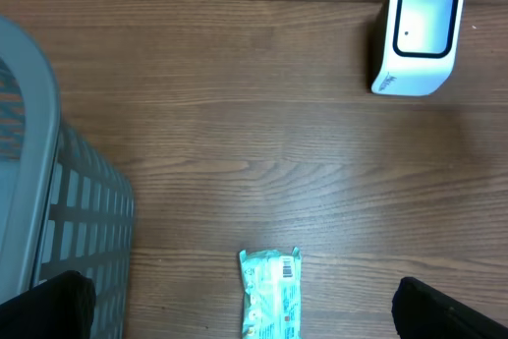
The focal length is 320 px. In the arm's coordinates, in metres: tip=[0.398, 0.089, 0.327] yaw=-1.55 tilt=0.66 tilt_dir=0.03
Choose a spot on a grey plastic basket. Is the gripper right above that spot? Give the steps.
Grey plastic basket: at (30, 204)
Going straight down, the gripper lands at: (241, 254)
Error right in the picture ≈ -0.100 m
Error up in the picture ≈ 0.031 m
Picture right, in the arm's axes = (cos(yaw), sin(yaw)) = (cos(-1.55), sin(-1.55)) = (0.021, -1.000)
Picture up, in the arm's axes = (-sin(yaw), cos(yaw)) = (1.000, 0.021)
Move = error right × picture right + error up × picture up = -0.100 × (0.021, -1.000) + 0.031 × (1.000, 0.021) = (0.029, 0.101) m
Goal = tip + move = (0.398, 0.089) + (0.029, 0.101) = (0.427, 0.190) m
Distance to move = √(0.029² + 0.101²) = 0.105 m
Lined up (within 0.02 m)? 0.105 ≥ 0.02, so no
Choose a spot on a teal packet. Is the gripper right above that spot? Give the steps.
Teal packet: at (271, 268)
Going straight down, the gripper lands at: (241, 254)
Error right in the picture ≈ 0.037 m
Error up in the picture ≈ -0.016 m
Picture right, in the arm's axes = (cos(yaw), sin(yaw)) = (cos(-1.55), sin(-1.55)) = (0.021, -1.000)
Picture up, in the arm's axes = (-sin(yaw), cos(yaw)) = (1.000, 0.021)
Move = error right × picture right + error up × picture up = 0.037 × (0.021, -1.000) + (-0.016) × (1.000, 0.021) = (-0.015, -0.037) m
Goal = tip + move = (0.398, 0.089) + (-0.015, -0.037) = (0.383, 0.052) m
Distance to move = √((-0.015)² + (-0.037)²) = 0.040 m
Lined up (within 0.02 m)? 0.040 ≥ 0.02, so no
